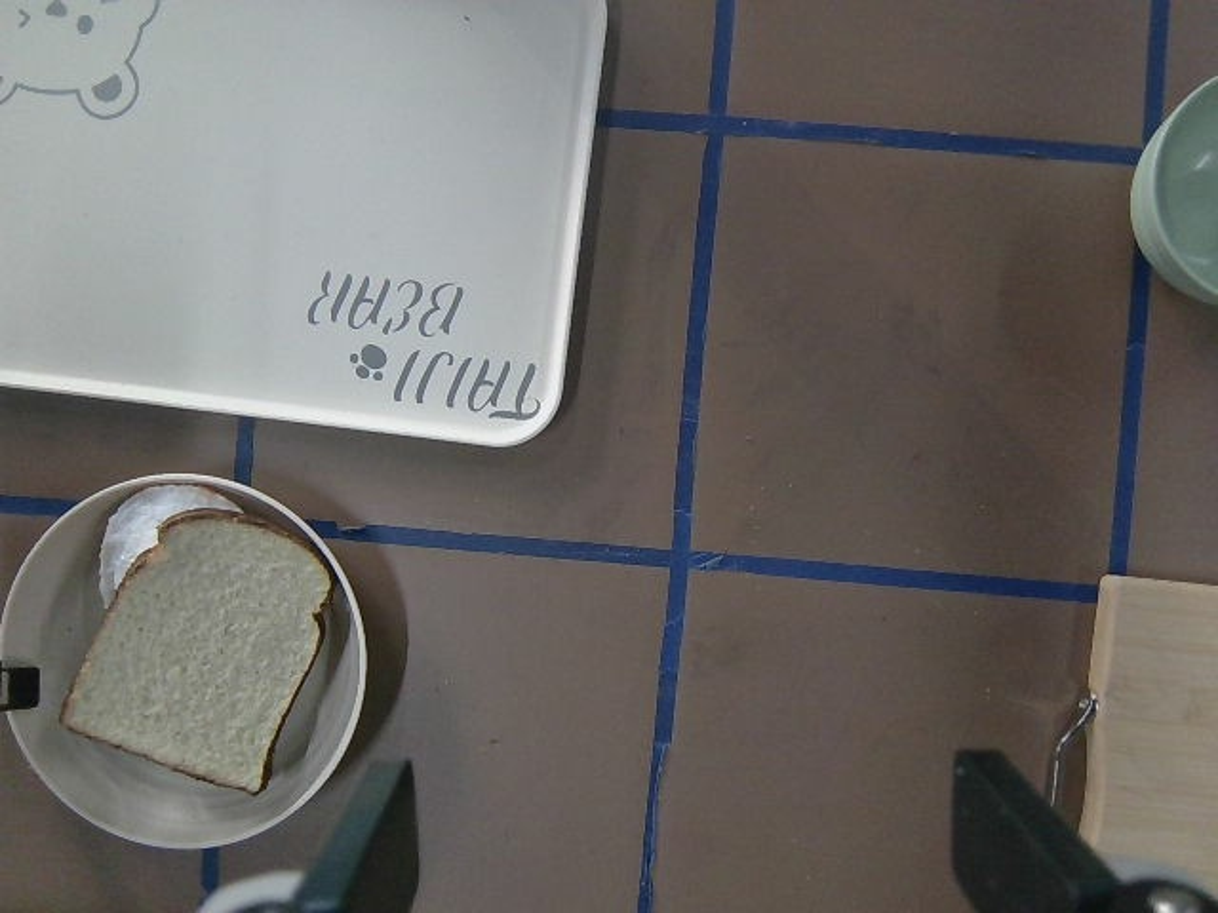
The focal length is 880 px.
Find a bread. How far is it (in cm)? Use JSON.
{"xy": [200, 655], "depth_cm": 46.4}
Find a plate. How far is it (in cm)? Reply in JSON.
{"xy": [145, 803], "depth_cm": 47.8}
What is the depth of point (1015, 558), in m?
0.477
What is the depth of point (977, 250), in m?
0.477
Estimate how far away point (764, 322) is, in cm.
48.0
